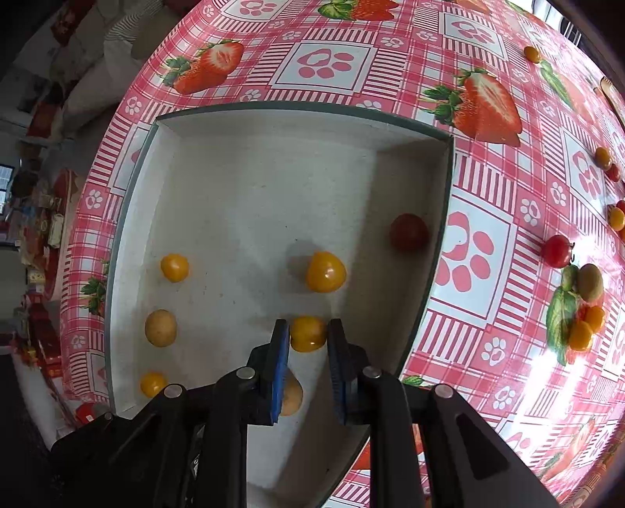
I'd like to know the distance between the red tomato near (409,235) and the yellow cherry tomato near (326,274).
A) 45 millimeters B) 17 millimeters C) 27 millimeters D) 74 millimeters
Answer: A) 45 millimeters
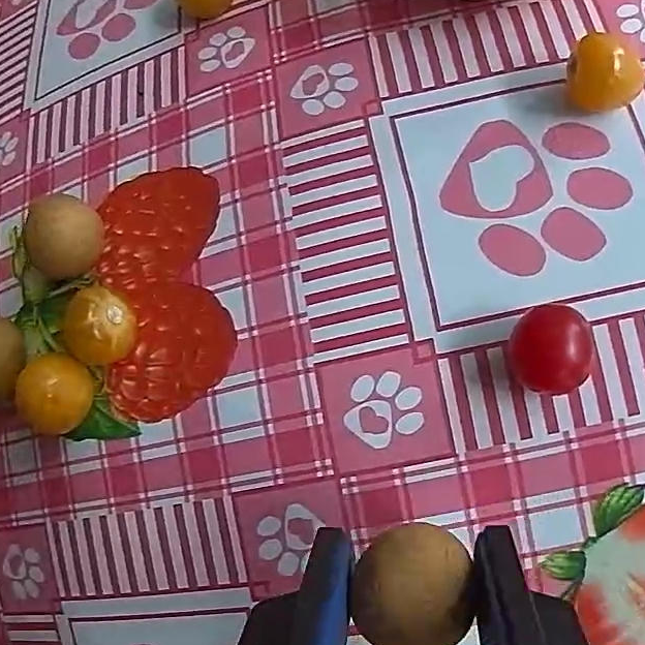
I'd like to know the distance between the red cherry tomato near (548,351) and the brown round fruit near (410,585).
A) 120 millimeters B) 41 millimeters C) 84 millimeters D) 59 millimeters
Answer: D) 59 millimeters
